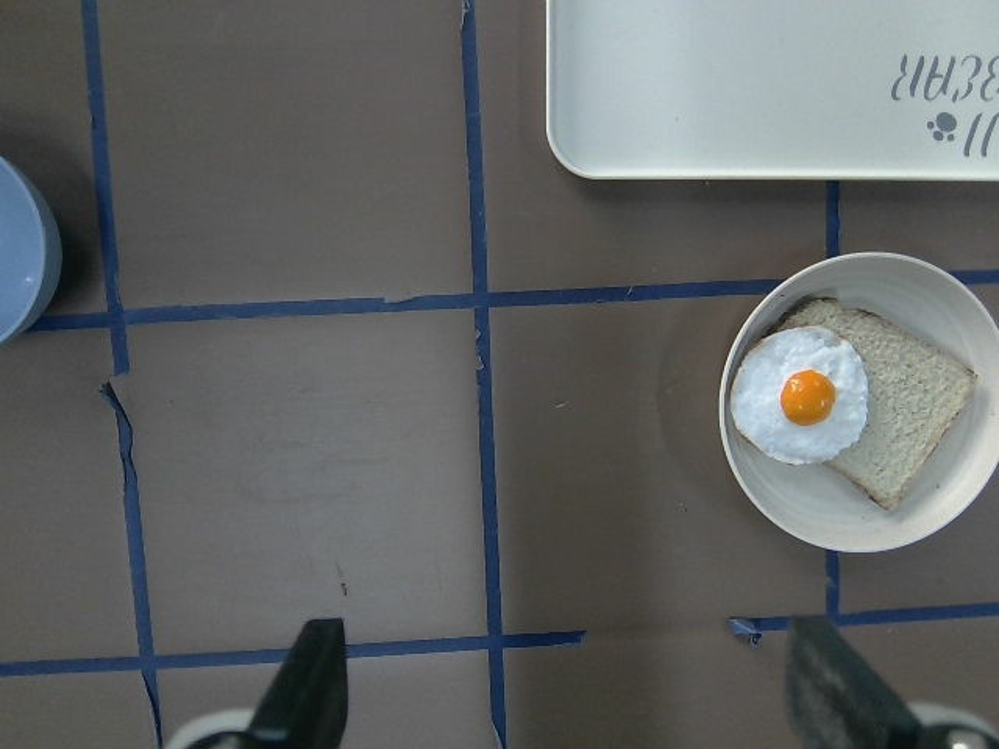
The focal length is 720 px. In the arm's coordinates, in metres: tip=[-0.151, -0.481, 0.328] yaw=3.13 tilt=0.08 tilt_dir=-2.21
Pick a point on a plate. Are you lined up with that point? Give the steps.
Plate: at (810, 523)
Where the gripper would land: (503, 439)
Gap right in the picture ≈ 0.206 m
Gap up in the picture ≈ -0.062 m
Picture right, in the arm's axes = (cos(yaw), sin(yaw)) = (cos(3.13), sin(3.13)) = (-1.000, 0.012)
Picture up, in the arm's axes = (-sin(yaw), cos(yaw)) = (-0.012, -1.000)
Move = gap right × picture right + gap up × picture up = 0.206 × (-1.000, 0.012) + (-0.062) × (-0.012, -1.000) = (-0.205, 0.064) m
New position = tip + move = (-0.151, -0.481) + (-0.205, 0.064) = (-0.356, -0.417) m
Length of the move = √((-0.205)² + 0.064²) = 0.215 m
Lined up (within 0.02 m)? 0.215 ≥ 0.02, so no
